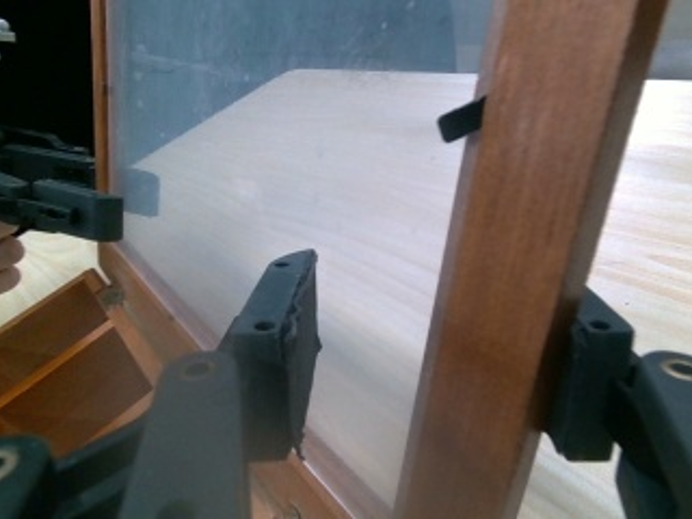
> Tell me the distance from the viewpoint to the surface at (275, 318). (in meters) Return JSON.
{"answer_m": 0.077}
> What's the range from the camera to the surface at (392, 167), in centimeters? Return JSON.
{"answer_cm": 9.0}
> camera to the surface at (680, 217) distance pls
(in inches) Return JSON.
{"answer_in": 8.8}
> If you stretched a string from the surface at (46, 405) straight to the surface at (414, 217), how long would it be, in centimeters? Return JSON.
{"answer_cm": 21.2}
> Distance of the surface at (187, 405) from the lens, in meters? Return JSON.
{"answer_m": 0.061}
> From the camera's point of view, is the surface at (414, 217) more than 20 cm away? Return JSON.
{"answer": false}
